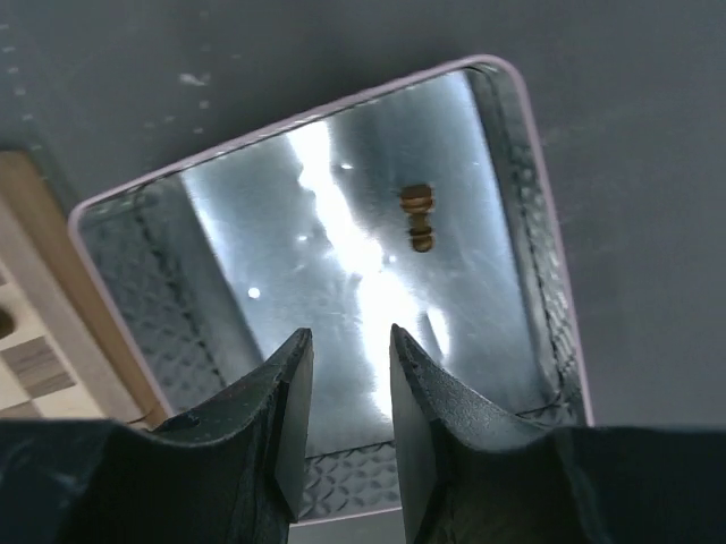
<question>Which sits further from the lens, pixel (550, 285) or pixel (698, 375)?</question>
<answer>pixel (698, 375)</answer>
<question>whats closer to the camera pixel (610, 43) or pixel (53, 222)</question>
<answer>pixel (610, 43)</answer>
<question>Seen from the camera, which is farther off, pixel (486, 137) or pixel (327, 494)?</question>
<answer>pixel (327, 494)</answer>
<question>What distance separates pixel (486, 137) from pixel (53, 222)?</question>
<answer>roughly 20.5 cm</answer>
